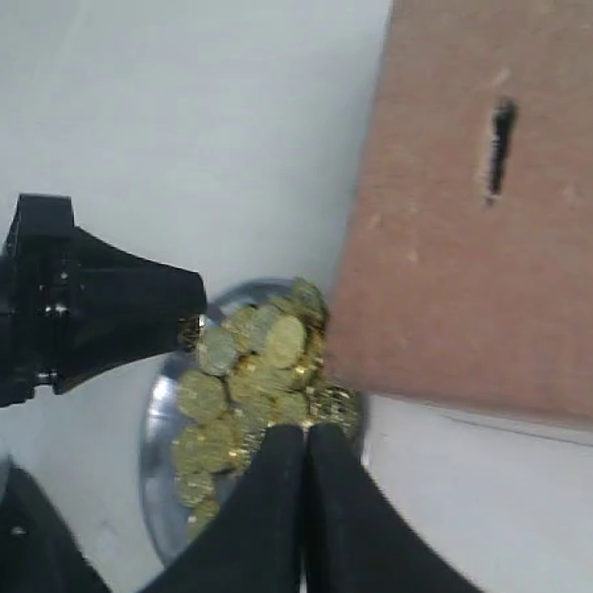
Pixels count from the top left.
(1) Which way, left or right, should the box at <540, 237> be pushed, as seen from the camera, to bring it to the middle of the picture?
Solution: Left.
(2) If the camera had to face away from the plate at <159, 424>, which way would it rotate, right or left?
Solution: Right.
